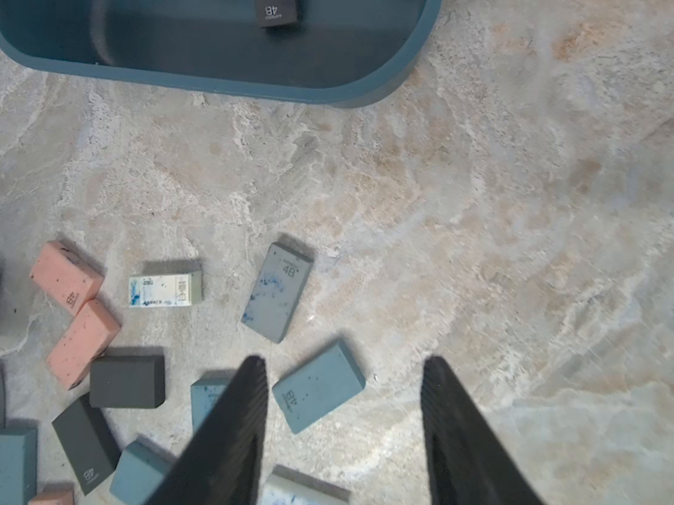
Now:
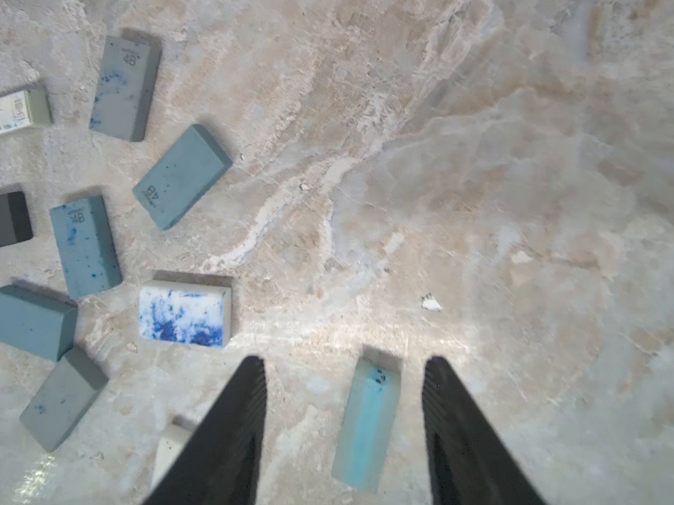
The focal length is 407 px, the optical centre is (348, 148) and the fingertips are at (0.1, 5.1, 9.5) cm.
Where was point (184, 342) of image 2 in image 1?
out of view
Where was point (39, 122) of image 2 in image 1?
[195, 302]
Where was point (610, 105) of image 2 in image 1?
out of view
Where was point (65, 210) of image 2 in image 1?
[206, 392]
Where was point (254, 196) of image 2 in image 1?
[382, 418]
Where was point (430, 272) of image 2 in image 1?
out of view
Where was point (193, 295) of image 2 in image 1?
out of view
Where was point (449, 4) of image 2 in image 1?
[589, 286]
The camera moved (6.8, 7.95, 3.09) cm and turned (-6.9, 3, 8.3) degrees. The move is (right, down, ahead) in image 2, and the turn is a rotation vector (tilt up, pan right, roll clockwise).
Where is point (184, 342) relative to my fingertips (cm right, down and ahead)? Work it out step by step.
Same point in image 1: out of view, so can't triangulate
Depth by eye ≈ 19.3 cm
Right of the camera ≈ -7.8 cm
Down from the camera ≈ 8.6 cm
Offset = (right, down, depth) - fingertips = (-7.8, 8.6, 19.3) - (0.1, 5.1, 9.5) = (-7.9, 3.5, 9.8) cm
Between the fingers? no
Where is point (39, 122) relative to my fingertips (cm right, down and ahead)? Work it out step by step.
Same point in image 1: (195, 302)
Lens distortion: small
Corrected for the turn = (195, 302) rotated by (6.9, -3, -8.3) degrees = (197, 272)
Disparity in x = 197 - 39 = 158 px
Pixels from centre = 197 - 348 = -151 px
Depth = (focal length * move right - pixels from centre * move ahead) / disparity = (407 * 6.8 - (-151) * 3.09) / 158 = (2767.6 - (-466.59)) / 158 = 3234.19 / 158 = 20.5 cm
Right of the camera = (x - centre x) * depth / focal length = (39 - 348) * 20.5 / 407 = -15.6 cm
Down from the camera = (y - centre y) * depth / focal length = (122 - 148) * 20.5 / 407 = -1.3 cm
Offset = (right, down, depth) - fingertips = (-15.6, -1.3, 20.5) - (0.1, 5.1, 9.5) = (-15.7, -6.4, 11.0) cm
Between the fingers? no
